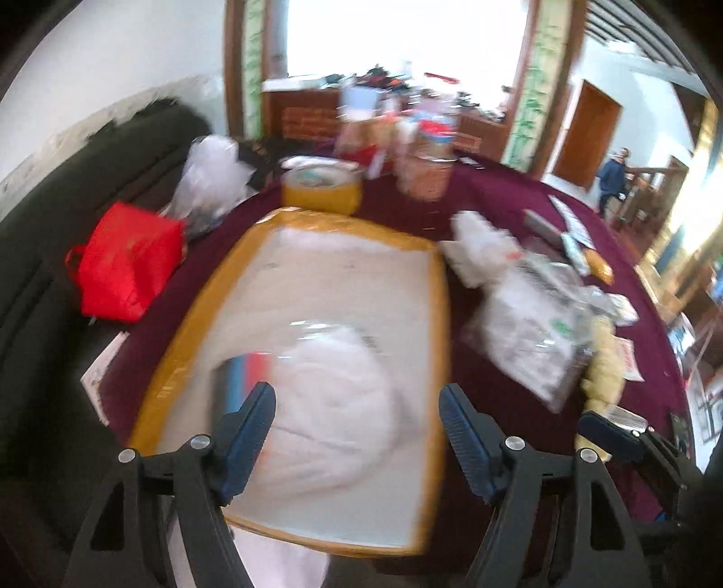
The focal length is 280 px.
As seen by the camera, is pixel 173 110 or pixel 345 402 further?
pixel 173 110

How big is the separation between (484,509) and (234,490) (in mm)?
193

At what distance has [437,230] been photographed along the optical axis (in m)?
0.383

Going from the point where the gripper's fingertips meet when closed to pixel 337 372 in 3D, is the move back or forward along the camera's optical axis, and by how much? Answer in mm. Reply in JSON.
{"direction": "forward", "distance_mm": 80}

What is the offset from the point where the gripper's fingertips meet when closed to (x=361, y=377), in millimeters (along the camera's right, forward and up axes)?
(4, 81, -16)

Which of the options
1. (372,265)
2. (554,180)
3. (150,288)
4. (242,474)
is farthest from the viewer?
(554,180)

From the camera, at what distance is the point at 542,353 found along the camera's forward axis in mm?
233

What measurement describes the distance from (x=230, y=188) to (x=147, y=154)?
1.556ft

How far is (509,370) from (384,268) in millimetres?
170

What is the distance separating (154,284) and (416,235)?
0.636m

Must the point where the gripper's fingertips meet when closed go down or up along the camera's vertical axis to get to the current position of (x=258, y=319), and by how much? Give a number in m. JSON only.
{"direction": "up", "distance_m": 0.028}

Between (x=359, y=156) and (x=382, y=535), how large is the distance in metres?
0.537

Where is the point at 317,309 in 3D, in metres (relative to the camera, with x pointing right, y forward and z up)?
(-0.036, 0.253, 0.002)

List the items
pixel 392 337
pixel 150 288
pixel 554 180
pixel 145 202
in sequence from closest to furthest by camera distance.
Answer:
pixel 392 337, pixel 150 288, pixel 145 202, pixel 554 180

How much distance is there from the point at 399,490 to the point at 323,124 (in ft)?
4.716

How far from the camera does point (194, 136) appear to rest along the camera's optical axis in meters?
0.959

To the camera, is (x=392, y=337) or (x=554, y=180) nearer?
(x=392, y=337)

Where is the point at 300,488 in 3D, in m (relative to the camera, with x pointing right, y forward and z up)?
(-0.037, 0.153, -0.116)

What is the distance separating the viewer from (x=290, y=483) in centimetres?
15.5

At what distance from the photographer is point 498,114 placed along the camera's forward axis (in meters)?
0.932

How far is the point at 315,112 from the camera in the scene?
1092 millimetres

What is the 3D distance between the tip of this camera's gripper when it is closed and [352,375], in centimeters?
8.2

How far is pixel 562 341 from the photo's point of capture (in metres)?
0.230

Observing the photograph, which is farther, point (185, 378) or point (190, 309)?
point (190, 309)

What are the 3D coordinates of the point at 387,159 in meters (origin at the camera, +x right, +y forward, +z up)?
(0.054, 0.445, 0.274)

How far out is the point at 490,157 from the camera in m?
1.093

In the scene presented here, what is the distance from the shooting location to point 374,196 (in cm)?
42.5
